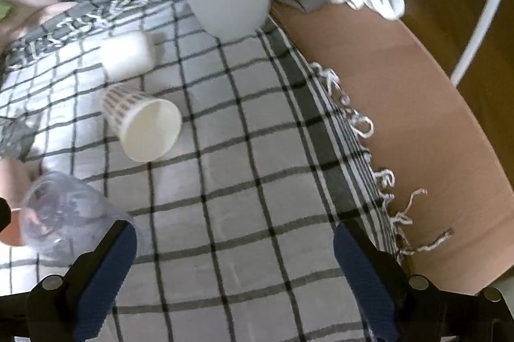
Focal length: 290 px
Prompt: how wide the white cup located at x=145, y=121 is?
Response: 6.6cm

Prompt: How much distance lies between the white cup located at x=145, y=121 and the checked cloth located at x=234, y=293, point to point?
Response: 19.4cm

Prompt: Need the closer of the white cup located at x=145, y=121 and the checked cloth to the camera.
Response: the checked cloth

